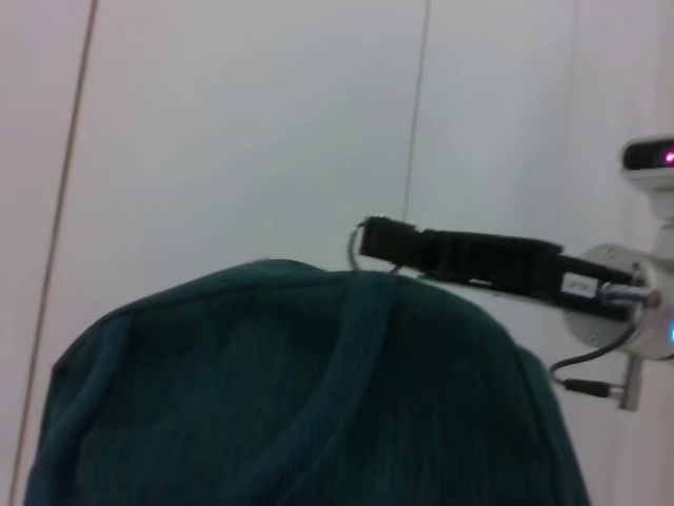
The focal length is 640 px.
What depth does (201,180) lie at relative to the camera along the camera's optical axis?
53.6cm

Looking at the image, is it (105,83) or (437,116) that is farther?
(437,116)

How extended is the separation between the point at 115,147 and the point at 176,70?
0.09 meters

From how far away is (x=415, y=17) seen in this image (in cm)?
72.8

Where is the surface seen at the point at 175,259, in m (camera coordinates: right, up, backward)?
(-0.126, -0.003, -0.521)

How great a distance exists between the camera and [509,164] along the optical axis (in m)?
0.88

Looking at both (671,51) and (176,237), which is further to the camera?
(671,51)

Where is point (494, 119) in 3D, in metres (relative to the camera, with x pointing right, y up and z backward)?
(0.216, 0.180, -0.851)

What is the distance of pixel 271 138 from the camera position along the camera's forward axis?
58.8 centimetres

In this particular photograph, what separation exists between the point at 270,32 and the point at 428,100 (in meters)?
0.24

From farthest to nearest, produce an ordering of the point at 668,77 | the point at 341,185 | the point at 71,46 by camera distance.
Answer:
the point at 668,77
the point at 341,185
the point at 71,46

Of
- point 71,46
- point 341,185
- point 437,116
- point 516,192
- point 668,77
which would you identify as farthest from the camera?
point 668,77

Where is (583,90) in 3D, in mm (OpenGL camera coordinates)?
(403, 265, -1031)

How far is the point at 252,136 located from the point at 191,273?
0.445ft

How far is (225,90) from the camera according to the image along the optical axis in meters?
0.55

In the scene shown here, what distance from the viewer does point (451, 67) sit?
779 millimetres

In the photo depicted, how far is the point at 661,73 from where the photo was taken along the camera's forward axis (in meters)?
1.27

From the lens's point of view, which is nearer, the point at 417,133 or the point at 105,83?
the point at 105,83

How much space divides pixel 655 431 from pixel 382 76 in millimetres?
1016

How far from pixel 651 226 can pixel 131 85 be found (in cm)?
109.2

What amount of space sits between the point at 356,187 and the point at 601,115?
618 mm

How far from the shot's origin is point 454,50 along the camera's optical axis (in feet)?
2.57

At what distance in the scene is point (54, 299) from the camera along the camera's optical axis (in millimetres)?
455
